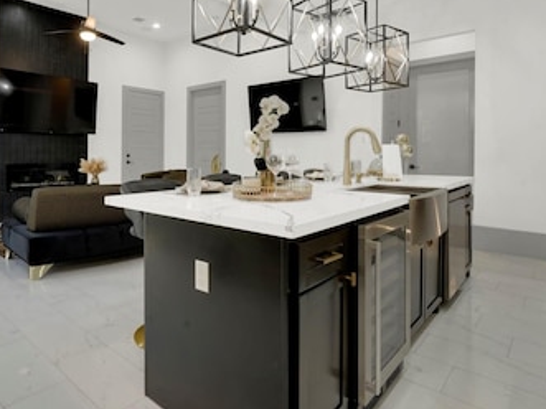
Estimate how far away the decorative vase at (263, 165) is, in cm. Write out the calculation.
Endpoints: (259, 137), (268, 192)
Physical size: about 26.4 cm
Size in pixels = sqrt((268 - 259)^2 + (192 - 137)^2) = 56 px
Focal length: about 380 px
Depth = focal length * physical size / size in pixels = 380 * 26.4 / 56 = 179.1 cm
